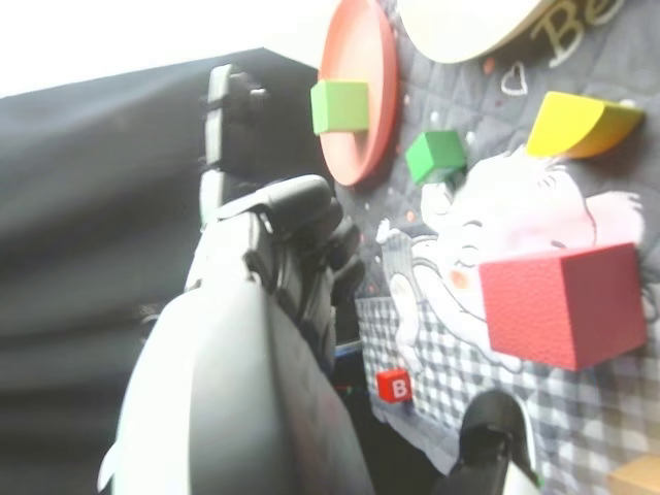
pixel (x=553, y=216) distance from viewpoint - 16.9 centimetres.
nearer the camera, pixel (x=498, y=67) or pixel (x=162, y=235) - Pixel (x=498, y=67).
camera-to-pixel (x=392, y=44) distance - 28.0 centimetres.
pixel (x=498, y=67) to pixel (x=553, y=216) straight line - 9.0 centimetres.
